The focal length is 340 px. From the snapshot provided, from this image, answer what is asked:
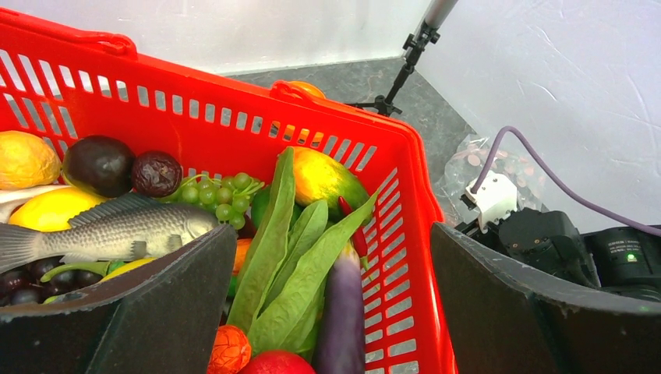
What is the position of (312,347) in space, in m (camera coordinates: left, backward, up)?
(0.021, -0.315, -0.149)

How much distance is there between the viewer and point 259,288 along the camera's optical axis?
11.44 inches

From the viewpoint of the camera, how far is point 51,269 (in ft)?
0.960

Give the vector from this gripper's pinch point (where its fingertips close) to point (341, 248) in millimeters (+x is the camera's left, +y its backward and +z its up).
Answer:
(-7, -172, -39)

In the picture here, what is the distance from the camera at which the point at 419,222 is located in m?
0.294

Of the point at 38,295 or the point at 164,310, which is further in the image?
the point at 38,295

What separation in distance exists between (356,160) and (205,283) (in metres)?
0.285

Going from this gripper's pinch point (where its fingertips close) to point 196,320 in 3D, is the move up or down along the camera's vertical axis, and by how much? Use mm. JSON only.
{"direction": "down", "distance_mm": 23}

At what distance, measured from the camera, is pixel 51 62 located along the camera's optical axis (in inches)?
11.54

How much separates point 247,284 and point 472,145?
676 millimetres

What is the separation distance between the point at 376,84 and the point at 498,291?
0.795m

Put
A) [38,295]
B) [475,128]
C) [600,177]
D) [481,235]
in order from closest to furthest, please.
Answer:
[38,295]
[481,235]
[600,177]
[475,128]

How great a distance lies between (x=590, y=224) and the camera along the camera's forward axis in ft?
2.424

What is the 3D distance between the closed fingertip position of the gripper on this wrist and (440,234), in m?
0.046

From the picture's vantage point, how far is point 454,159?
73.7 centimetres

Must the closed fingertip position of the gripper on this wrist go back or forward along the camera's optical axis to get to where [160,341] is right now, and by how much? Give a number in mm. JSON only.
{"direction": "back", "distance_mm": 64}

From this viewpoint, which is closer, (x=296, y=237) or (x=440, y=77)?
(x=296, y=237)

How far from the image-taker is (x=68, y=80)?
12.38 inches

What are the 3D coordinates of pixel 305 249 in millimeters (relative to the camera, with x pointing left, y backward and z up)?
(28, -318, -58)

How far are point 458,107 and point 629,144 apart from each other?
1.215 ft

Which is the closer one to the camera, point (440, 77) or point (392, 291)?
point (392, 291)

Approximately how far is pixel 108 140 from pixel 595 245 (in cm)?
53.2

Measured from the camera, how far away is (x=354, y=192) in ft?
1.169

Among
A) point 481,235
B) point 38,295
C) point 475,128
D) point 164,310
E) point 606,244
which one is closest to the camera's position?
point 164,310

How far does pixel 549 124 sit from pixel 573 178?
0.430ft

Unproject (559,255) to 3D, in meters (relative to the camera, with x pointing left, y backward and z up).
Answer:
(-0.226, -0.337, -0.068)

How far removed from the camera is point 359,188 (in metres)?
0.364
